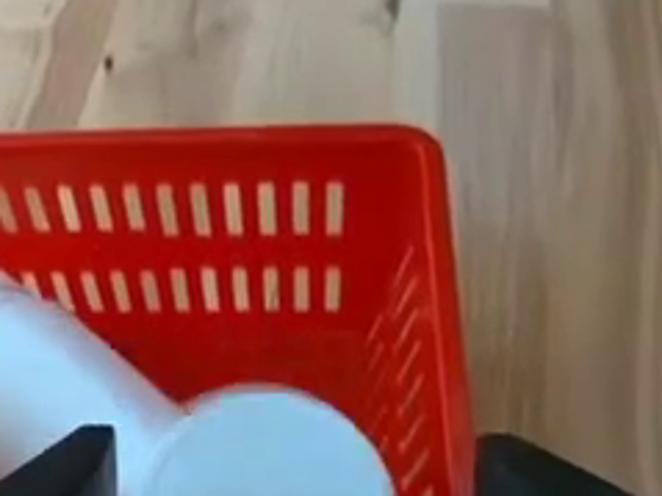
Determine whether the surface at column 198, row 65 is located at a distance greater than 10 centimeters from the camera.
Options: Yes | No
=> Yes
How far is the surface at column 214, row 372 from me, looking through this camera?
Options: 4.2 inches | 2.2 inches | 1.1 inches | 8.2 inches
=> 8.2 inches
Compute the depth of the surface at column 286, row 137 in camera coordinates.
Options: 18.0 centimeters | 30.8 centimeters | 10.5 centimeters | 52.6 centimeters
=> 18.0 centimeters
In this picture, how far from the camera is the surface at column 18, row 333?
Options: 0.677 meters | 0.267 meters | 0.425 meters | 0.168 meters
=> 0.168 meters
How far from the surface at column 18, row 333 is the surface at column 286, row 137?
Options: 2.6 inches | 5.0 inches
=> 2.6 inches
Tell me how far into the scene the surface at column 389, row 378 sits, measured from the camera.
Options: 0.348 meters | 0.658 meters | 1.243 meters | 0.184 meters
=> 0.184 meters
